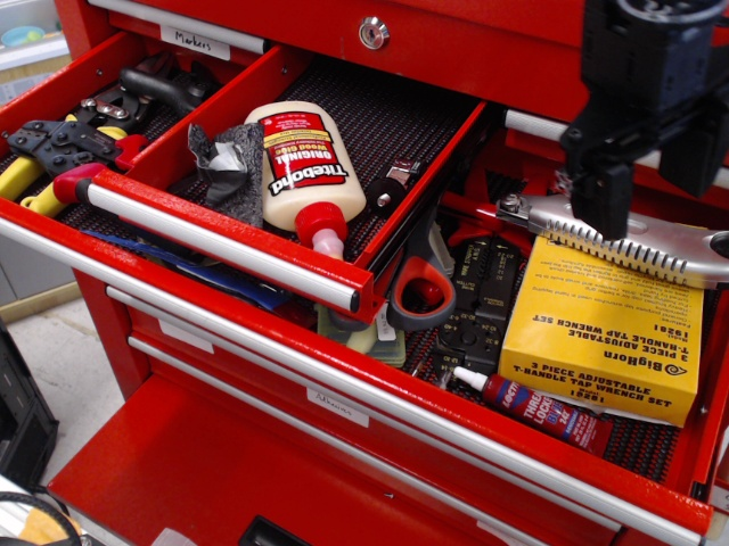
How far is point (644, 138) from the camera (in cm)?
30.0
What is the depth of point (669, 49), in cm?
25.8
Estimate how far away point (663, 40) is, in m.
0.26
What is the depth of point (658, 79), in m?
0.27
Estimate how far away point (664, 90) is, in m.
0.27
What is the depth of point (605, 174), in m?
0.28
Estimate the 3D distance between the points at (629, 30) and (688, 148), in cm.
8.4
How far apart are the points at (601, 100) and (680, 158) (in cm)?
6.7
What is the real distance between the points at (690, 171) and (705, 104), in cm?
3.5
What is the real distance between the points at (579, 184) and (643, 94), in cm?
4.3
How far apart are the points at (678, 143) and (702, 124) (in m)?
0.02
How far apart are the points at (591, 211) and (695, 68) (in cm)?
7.6
